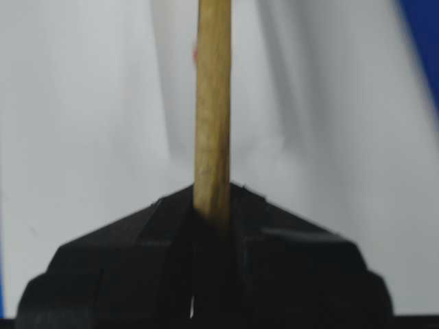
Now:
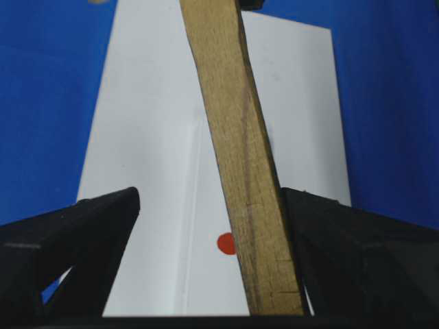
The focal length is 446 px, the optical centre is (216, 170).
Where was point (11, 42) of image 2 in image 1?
out of view
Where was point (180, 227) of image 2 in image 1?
out of view
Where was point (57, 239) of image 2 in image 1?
on the gripper
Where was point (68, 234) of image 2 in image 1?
on the gripper
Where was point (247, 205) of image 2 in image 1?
moved
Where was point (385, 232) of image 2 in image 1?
on the gripper
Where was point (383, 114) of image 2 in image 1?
out of view
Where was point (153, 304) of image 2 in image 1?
[114, 55]
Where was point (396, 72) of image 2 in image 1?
out of view
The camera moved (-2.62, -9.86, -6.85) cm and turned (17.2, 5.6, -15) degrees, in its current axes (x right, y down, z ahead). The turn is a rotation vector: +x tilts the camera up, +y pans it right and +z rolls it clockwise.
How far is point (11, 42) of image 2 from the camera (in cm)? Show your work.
In image 1: out of view, so can't triangulate
Depth ≈ 38.9 cm
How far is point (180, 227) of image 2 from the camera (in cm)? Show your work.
In image 1: out of view, so can't triangulate
Depth ≈ 34.3 cm
